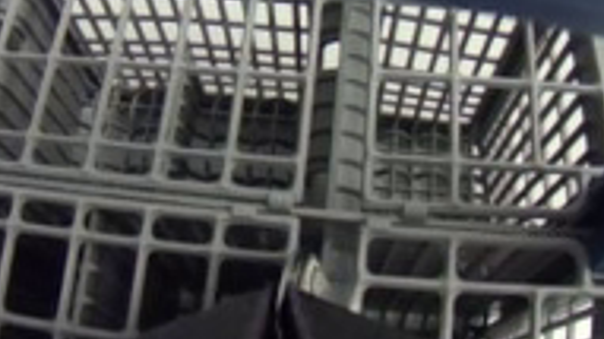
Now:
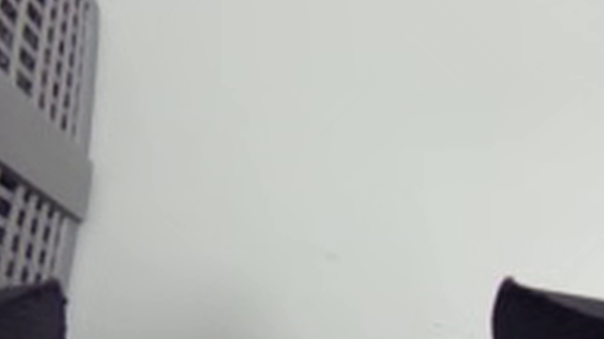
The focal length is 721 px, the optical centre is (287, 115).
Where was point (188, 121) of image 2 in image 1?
hidden
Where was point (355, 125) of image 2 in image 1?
out of view
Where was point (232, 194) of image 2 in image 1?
out of view
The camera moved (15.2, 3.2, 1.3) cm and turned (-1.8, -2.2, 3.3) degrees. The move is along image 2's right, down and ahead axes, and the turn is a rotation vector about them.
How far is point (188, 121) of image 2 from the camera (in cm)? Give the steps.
In image 1: hidden, so can't triangulate
Depth by eye ≈ 23.7 cm
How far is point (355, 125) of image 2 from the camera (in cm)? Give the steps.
In image 1: out of view, so can't triangulate
Depth by eye ≈ 23.0 cm
